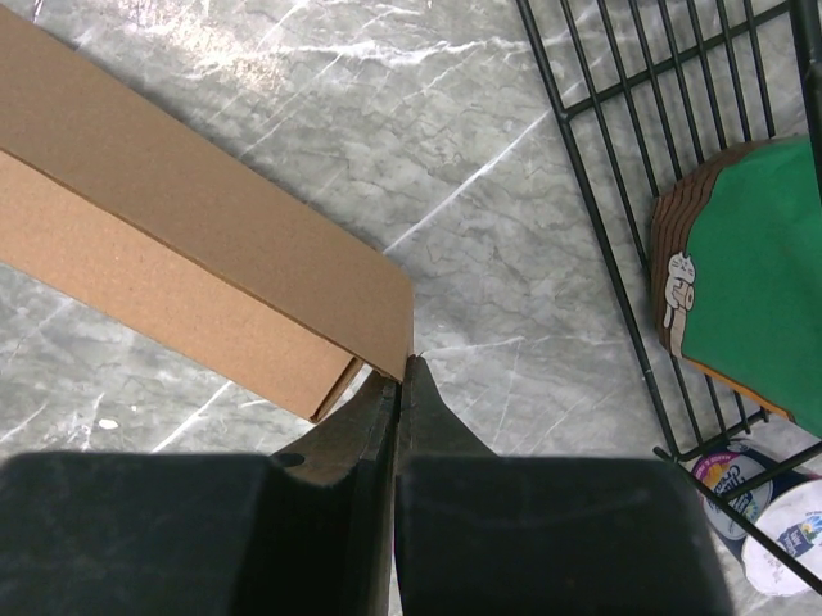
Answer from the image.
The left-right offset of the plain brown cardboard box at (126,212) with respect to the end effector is 0.068 m to the left.
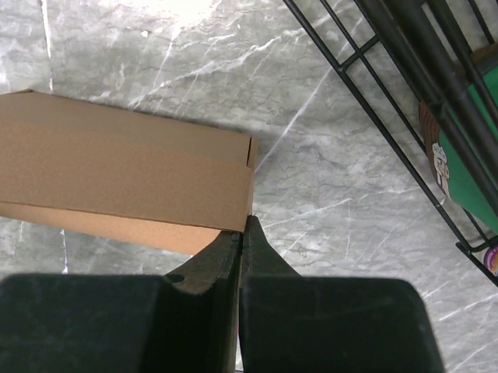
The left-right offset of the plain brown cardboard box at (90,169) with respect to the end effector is 0.072 m to the left.
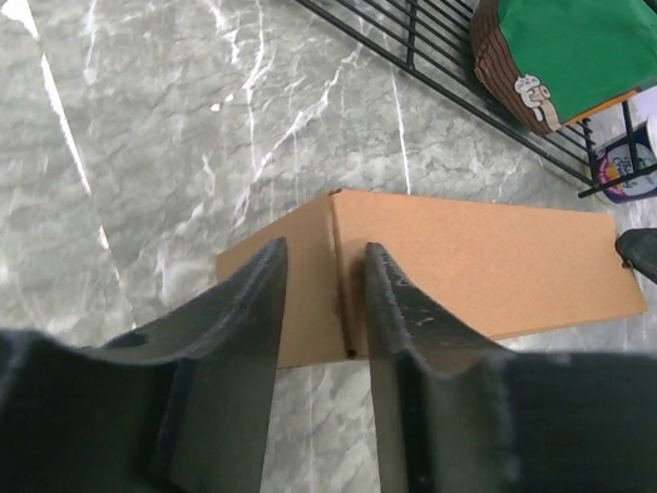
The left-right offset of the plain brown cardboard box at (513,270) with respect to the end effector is 0.071 m to the right.
